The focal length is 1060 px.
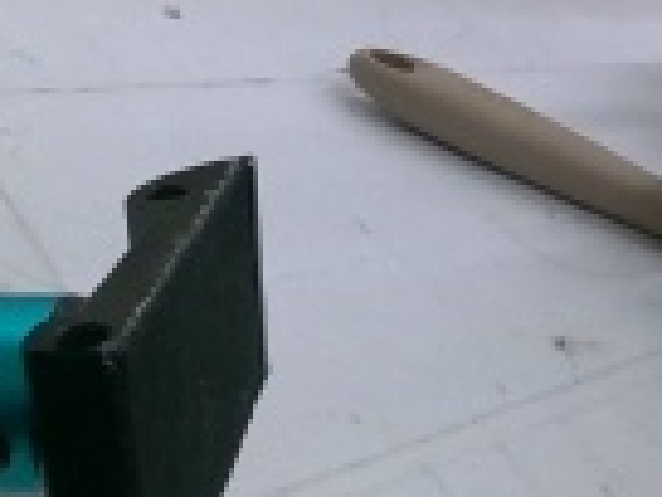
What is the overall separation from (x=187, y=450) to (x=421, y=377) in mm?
148

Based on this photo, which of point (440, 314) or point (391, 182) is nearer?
point (440, 314)

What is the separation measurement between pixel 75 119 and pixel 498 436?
0.417ft

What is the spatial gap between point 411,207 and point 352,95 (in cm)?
5.4

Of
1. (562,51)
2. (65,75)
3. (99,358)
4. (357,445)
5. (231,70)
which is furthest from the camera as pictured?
(562,51)

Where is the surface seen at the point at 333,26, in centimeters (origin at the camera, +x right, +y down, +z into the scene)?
(0.2, -7.4, 35.4)

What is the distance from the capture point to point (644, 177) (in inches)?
12.04

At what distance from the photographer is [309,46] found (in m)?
0.34

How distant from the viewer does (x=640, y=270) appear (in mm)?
293

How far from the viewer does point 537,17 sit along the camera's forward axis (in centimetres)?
42.3

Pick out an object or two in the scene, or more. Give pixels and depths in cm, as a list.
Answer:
- skimmer handle (547, 158): 30.3 cm

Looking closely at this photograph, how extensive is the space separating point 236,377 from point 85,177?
0.520 ft

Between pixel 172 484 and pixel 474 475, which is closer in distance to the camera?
pixel 172 484

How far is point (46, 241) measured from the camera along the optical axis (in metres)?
0.23

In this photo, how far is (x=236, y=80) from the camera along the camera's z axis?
0.998 feet

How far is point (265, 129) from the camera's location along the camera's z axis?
0.948ft

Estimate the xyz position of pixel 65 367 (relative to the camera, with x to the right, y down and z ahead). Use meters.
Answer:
(-0.017, 0.008, 0.073)

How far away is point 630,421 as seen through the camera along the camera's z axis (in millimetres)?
239
